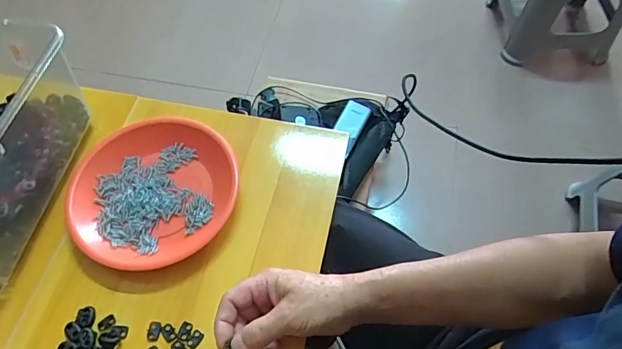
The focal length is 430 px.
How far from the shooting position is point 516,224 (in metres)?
1.17

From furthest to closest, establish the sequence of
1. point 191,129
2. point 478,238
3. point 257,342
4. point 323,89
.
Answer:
point 478,238
point 323,89
point 191,129
point 257,342

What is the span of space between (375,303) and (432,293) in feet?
0.17

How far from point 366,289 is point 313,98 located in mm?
625

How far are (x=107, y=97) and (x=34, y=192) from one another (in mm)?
181

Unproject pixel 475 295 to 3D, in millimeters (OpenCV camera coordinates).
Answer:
(149, 110, 393)

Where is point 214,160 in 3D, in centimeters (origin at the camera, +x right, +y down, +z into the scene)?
(-11.9, -1.7, 53.4)

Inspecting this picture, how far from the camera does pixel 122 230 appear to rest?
496 mm

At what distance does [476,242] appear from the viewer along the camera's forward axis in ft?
3.90

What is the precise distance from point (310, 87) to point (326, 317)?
2.223ft

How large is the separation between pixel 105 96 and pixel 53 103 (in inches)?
2.76

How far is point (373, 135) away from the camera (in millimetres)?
868

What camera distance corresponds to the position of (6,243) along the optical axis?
0.47m

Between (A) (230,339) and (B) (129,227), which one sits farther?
(B) (129,227)

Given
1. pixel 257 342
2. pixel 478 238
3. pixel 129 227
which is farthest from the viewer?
pixel 478 238

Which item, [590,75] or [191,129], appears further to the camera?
[590,75]

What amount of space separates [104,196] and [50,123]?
11.4cm

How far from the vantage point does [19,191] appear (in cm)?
47.5

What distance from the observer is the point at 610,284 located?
361 mm

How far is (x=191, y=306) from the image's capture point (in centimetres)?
46.0

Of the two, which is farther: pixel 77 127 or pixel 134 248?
pixel 77 127

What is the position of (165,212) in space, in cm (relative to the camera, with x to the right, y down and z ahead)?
(-17.1, 4.5, 50.8)

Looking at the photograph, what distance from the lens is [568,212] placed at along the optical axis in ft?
3.79
